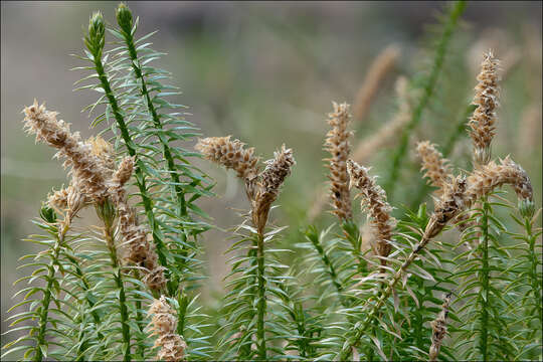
**How wide is the fuzzy brown spike at pixel (339, 160) from the gripper's point of view in millimetres?**
5 millimetres

**Edge to edge, how wide is the brown seed cone at pixel (134, 229) in millimetres?**
5 millimetres

**How long is the brown seed cone at pixel (134, 229) in reality in millimetres?**
26 millimetres

